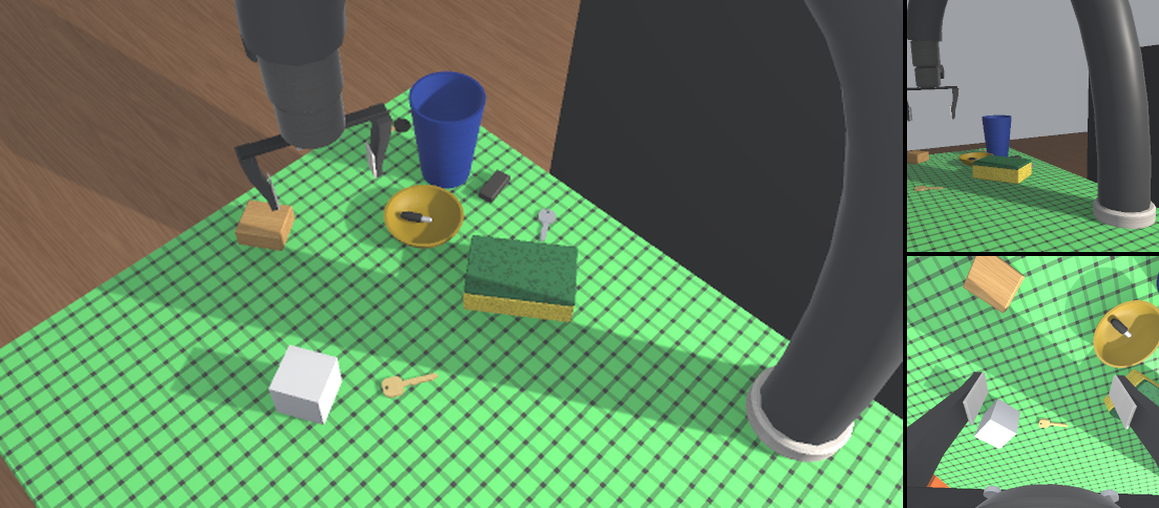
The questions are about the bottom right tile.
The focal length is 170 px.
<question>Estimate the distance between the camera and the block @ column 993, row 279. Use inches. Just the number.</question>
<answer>6.8</answer>
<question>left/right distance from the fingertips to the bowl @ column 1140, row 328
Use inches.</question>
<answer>4.7 right</answer>
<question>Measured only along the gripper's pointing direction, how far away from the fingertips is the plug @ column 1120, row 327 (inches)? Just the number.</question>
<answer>4.1</answer>
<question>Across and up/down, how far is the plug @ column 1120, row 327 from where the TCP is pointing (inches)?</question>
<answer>3.5 right, then 0.5 up</answer>
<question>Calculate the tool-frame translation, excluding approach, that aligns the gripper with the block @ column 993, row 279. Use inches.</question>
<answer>2.3 left, then 2.5 up</answer>
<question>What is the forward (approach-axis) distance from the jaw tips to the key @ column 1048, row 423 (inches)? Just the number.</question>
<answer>4.2</answer>
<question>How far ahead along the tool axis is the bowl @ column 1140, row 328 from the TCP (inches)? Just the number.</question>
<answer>4.5</answer>
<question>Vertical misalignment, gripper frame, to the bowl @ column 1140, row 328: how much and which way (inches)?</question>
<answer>0.3 up</answer>
